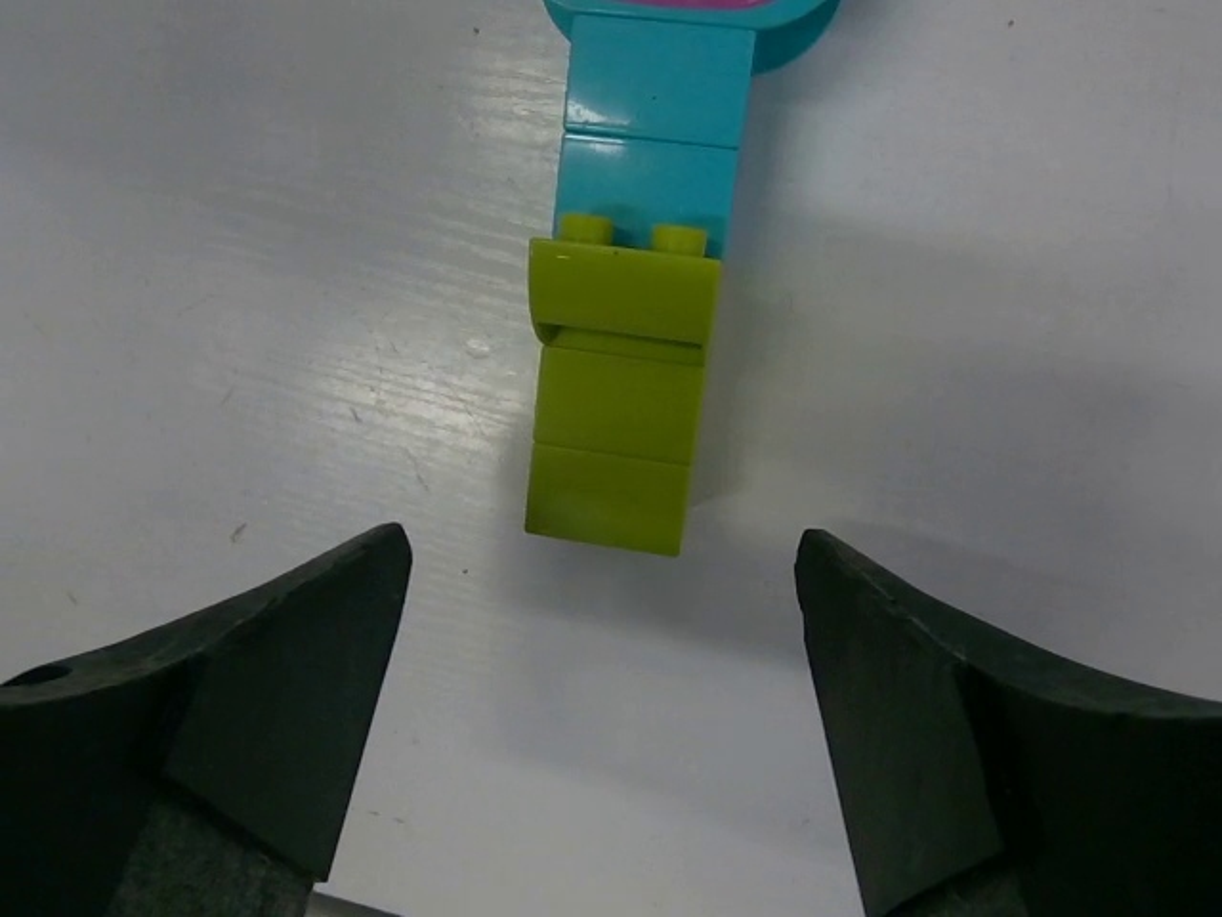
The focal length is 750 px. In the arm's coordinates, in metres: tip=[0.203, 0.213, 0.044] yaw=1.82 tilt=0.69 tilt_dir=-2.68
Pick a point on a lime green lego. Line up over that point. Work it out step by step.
Lime green lego: at (621, 316)
Going straight down, the gripper lands at: (599, 546)
Gap right in the image ≈ 0.006 m
Gap up in the image ≈ 0.046 m
Image right, in the arm's axes = (cos(yaw), sin(yaw)) = (cos(1.82), sin(1.82)) = (-0.247, 0.969)
Image up, in the arm's axes = (-sin(yaw), cos(yaw)) = (-0.969, -0.247)
Move = gap right × image right + gap up × image up = 0.006 × (-0.247, 0.969) + 0.046 × (-0.969, -0.247) = (-0.046, -0.006) m
Target = tip + move = (0.203, 0.213) + (-0.046, -0.006) = (0.157, 0.207) m
Length of the move = √((-0.046)² + (-0.006)²) = 0.046 m
Lined up before moving (within 0.02 m)? 0.046 ≥ 0.02, so no
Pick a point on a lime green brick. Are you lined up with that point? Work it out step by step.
Lime green brick: at (592, 497)
Going straight down, the gripper lands at: (599, 546)
Gap right in the image ≈ 0.000 m
Gap up in the image ≈ 0.010 m
Image right, in the arm's axes = (cos(yaw), sin(yaw)) = (cos(1.82), sin(1.82)) = (-0.247, 0.969)
Image up, in the arm's axes = (-sin(yaw), cos(yaw)) = (-0.969, -0.247)
Move = gap right × image right + gap up × image up = 0.000 × (-0.247, 0.969) + 0.010 × (-0.969, -0.247) = (-0.010, -0.002) m
Target = tip + move = (0.203, 0.213) + (-0.010, -0.002) = (0.193, 0.211) m
Length of the move = √((-0.010)² + (-0.002)²) = 0.010 m
Lined up (within 0.02 m)? 0.010 < 0.02, so yes
